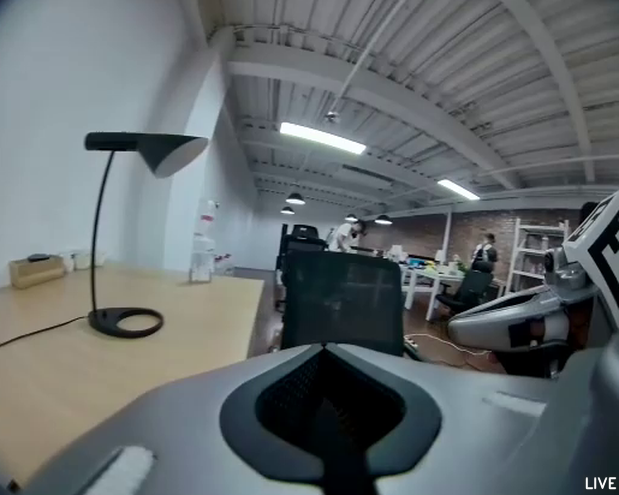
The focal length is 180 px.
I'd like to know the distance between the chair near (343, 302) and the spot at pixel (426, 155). about 3.74 metres
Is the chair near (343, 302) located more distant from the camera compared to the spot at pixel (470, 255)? no
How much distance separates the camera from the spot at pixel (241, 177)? about 3.78 metres
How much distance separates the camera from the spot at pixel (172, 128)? about 1.05 metres
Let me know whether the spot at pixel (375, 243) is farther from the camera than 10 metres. no
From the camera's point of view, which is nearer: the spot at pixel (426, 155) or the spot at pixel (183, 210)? the spot at pixel (183, 210)
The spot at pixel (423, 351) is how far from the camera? about 1.56 metres
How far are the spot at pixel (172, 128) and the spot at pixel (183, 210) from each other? about 0.65 metres
